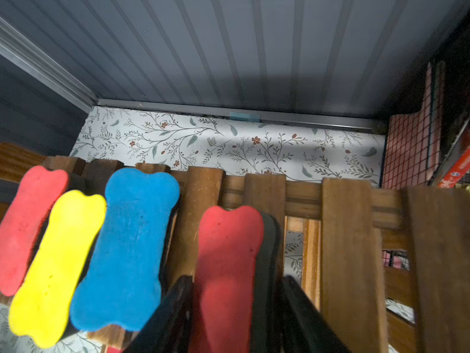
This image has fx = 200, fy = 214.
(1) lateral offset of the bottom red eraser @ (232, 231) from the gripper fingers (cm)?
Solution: 0.3 centimeters left.
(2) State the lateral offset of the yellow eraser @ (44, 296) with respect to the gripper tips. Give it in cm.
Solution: 10.1 centimeters left.
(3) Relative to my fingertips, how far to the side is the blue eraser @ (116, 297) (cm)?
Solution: 5.7 centimeters left.
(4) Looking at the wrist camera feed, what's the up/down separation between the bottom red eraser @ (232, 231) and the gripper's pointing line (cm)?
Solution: 2.4 centimeters up.
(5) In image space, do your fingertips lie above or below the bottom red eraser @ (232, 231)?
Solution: Below.
